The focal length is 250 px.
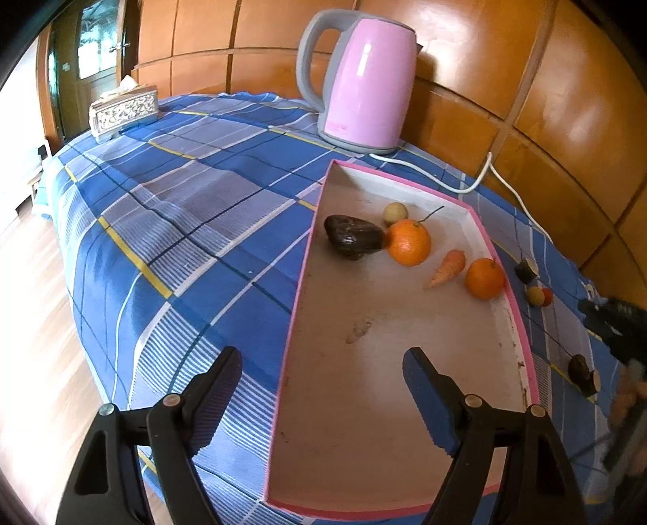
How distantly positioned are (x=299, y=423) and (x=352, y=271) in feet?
0.39

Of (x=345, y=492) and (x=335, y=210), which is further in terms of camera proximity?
(x=335, y=210)

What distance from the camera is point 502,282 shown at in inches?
7.44

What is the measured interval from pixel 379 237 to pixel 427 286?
0.06 m

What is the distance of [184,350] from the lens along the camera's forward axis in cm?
13.8

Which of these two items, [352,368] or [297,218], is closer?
[352,368]

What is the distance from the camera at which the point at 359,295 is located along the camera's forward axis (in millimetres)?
184

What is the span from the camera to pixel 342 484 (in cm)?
10.2

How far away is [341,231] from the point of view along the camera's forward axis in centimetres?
18.6

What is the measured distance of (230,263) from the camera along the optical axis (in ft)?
0.59

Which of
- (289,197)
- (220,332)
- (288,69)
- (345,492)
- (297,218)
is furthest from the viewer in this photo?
(288,69)

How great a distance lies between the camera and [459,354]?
0.549 ft

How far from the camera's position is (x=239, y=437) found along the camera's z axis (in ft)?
0.40

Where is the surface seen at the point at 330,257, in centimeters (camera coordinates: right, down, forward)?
(0.7, -1.9, 20.1)

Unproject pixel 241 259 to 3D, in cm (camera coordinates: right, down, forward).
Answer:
(-6.2, -1.7, 18.6)

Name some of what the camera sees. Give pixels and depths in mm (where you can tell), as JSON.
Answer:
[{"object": "pink kettle", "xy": [364, 81], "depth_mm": 274}, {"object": "small beige ball", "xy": [395, 213], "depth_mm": 230}, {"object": "pink-rimmed tray", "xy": [520, 323], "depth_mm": 164}, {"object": "dark avocado-like fruit", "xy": [352, 240], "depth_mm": 184}, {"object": "carrot", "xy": [447, 269], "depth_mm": 204}, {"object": "tissue box", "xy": [123, 111]}]

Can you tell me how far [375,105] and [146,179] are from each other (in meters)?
0.34
